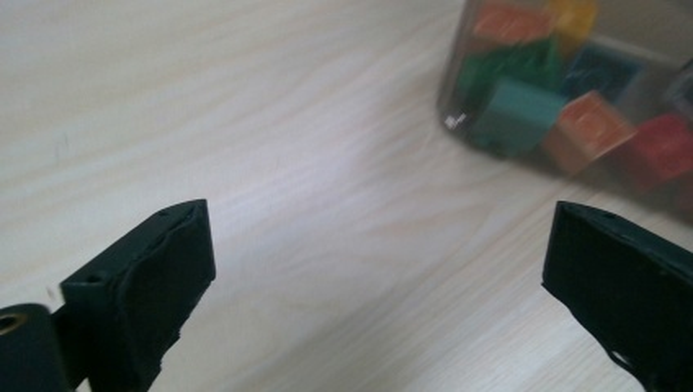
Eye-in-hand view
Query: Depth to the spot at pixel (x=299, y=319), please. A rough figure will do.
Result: It's 16cm away.
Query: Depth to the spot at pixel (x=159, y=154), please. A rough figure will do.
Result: It's 20cm away.
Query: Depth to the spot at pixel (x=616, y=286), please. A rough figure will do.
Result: It's 7cm away.
